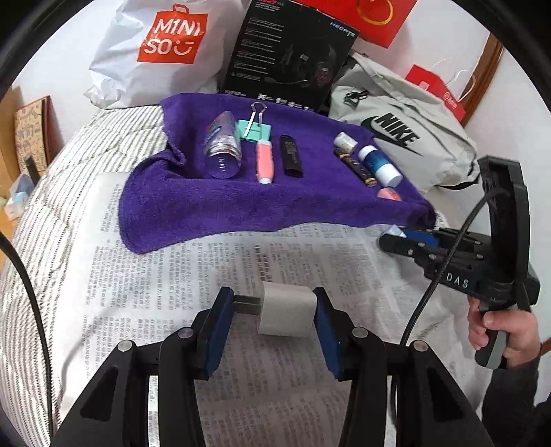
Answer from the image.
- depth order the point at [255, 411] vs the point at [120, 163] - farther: the point at [120, 163]
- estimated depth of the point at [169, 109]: 197 millimeters
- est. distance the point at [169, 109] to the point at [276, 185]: 176 millimeters
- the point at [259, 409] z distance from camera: 91 millimeters
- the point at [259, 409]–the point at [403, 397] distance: 79 millimeters
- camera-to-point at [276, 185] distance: 155 millimeters
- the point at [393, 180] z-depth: 272 millimeters
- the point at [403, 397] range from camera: 50 millimeters
